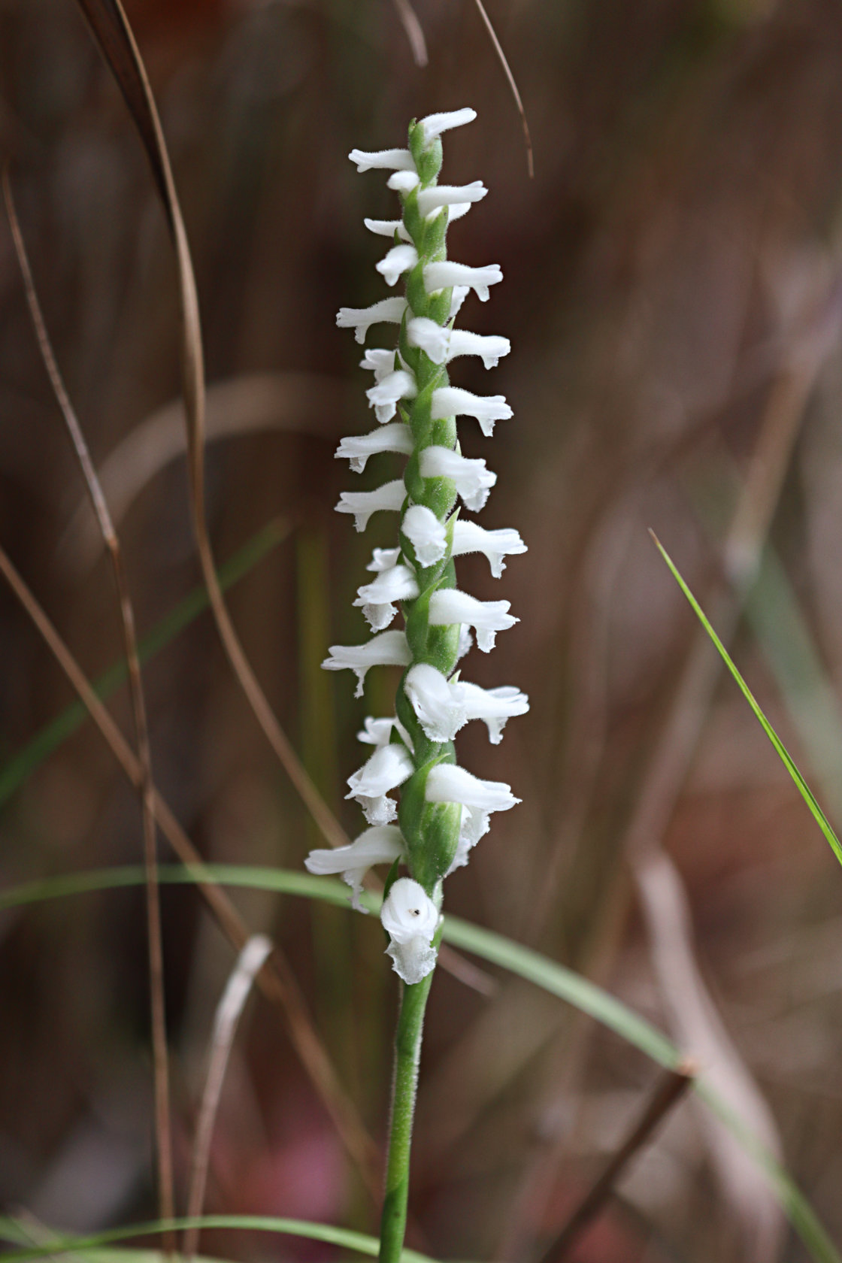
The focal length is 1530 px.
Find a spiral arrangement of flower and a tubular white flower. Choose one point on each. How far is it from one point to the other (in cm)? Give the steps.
Spiral arrangement of flower: at (425, 557), depth ≈ 16.4 cm
Tubular white flower: at (471, 802), depth ≈ 16.7 cm
Difference in the image plane ≈ 2.7 cm
Depth difference = 16.7 − 16.4 = 0.3 cm
Total distance = √(difference in the image plane² + depth difference²) = √(2.7² + 0.3²) = 2.7 cm
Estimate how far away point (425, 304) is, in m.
0.166
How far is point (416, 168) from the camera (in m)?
0.168
